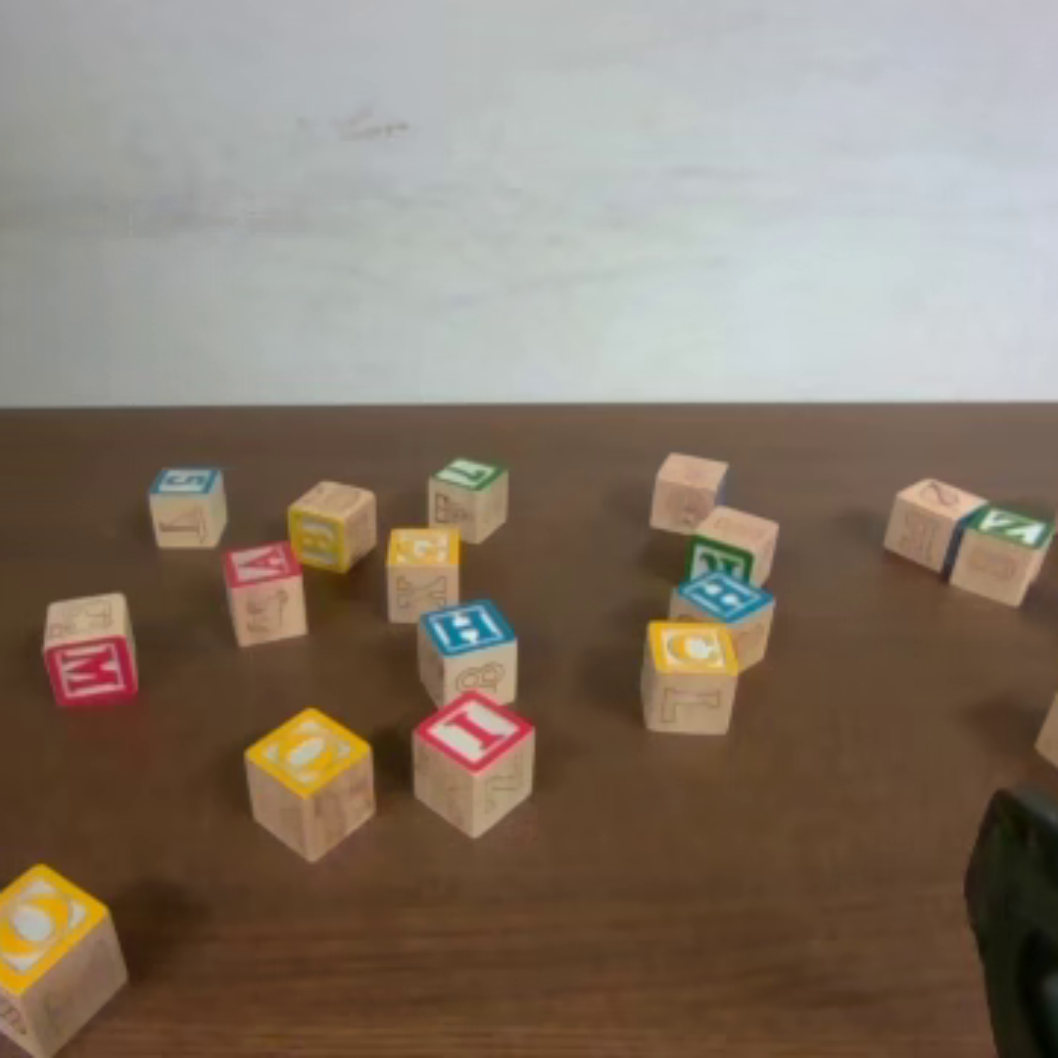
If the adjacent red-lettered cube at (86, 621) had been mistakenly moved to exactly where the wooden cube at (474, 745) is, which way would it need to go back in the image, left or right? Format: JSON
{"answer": "left"}
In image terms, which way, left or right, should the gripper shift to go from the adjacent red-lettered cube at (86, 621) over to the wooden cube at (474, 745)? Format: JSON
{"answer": "right"}
